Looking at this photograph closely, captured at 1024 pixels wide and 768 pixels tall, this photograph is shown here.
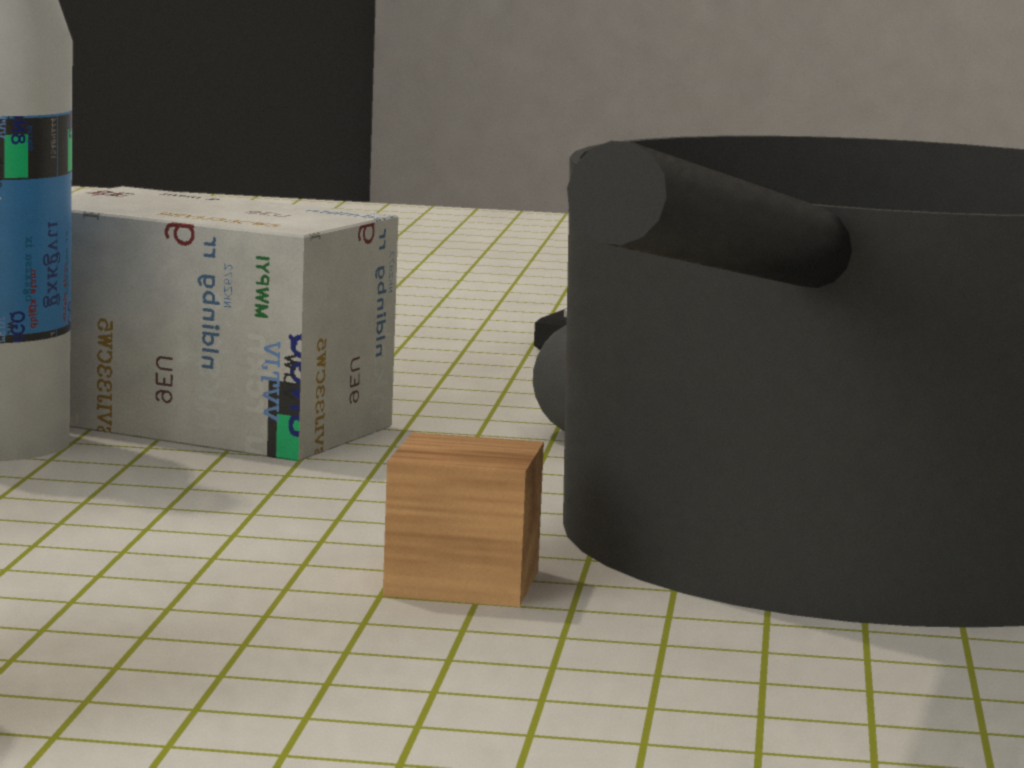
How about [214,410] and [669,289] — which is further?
[214,410]

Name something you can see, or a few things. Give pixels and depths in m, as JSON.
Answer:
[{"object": "cube", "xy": [463, 519], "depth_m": 0.712}]

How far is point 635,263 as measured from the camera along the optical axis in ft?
2.405

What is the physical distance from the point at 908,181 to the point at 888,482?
8.01 inches

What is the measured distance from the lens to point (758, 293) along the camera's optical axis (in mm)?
704

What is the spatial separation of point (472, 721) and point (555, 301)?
0.620 m

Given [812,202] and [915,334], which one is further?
[812,202]

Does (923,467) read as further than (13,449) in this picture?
No

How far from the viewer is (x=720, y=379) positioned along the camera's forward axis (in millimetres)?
716

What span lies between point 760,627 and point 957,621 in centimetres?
5.6

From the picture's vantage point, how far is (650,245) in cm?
54.8

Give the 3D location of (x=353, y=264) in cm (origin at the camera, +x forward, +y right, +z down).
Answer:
(89.5, -5.5, -4.1)

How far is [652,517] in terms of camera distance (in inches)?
29.12

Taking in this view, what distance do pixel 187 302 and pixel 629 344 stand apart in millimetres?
206

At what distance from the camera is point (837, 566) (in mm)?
711

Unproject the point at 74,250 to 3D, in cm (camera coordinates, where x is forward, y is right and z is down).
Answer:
(90.1, -15.3, -4.7)

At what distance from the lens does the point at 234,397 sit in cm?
88.3

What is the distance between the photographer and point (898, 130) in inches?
148.46
